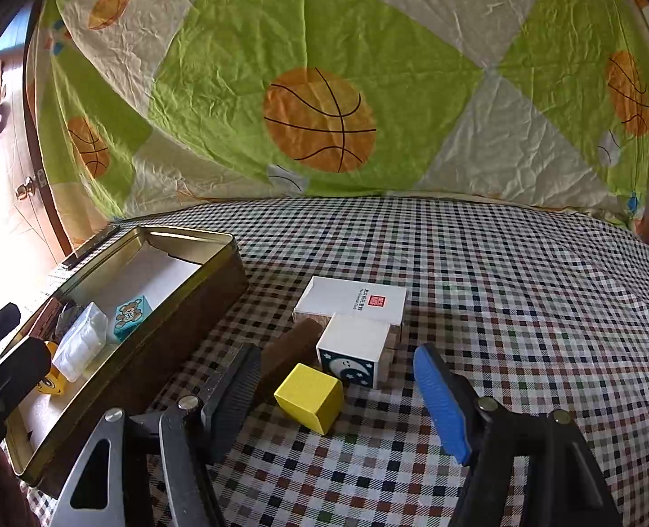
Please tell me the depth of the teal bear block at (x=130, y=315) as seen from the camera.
7 in or so.
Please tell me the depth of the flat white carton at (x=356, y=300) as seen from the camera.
8 in or so.
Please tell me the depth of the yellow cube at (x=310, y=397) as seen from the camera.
5 in or so.
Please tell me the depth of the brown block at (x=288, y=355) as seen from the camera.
6 in or so.
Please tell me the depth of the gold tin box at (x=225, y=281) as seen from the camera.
9 in or so.
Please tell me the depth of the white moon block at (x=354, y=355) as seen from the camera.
6 in or so.
